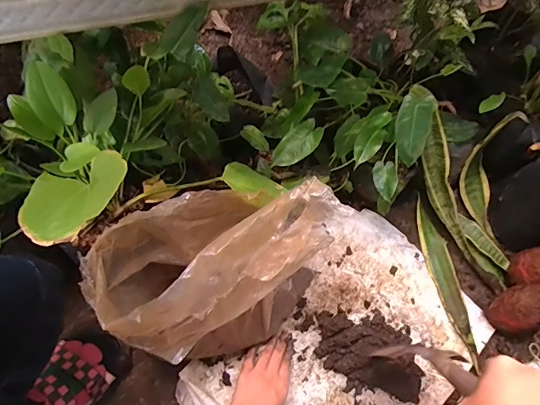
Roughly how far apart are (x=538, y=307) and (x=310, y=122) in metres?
0.443

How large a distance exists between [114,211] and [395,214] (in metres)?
0.496

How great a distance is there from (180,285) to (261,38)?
0.680 meters

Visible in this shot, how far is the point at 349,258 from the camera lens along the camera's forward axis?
697mm

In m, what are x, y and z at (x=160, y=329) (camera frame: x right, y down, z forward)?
(-0.123, 0.142, 0.442)

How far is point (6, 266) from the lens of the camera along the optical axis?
0.384 metres

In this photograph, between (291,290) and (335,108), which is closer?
(291,290)

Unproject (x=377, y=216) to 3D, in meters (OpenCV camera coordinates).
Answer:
(0.200, 0.027, 0.734)

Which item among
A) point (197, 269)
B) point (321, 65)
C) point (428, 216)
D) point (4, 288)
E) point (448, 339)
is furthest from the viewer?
point (428, 216)

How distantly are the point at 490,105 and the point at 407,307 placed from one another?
0.344 metres

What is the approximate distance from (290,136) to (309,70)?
0.102m

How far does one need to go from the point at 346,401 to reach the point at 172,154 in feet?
1.499

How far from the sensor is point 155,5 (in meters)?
0.499

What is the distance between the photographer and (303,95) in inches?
24.57

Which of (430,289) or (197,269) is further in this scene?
(430,289)

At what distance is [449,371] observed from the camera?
1.370ft

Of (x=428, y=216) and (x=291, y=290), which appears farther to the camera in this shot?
(x=428, y=216)

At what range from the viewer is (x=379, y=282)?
2.216 ft

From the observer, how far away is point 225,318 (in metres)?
0.499

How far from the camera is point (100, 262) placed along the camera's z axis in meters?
0.462

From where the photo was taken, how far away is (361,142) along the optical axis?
58.5 cm

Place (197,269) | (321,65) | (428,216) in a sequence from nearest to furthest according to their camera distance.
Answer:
1. (197,269)
2. (321,65)
3. (428,216)

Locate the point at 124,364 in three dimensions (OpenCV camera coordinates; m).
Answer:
(-0.222, 0.246, 0.602)
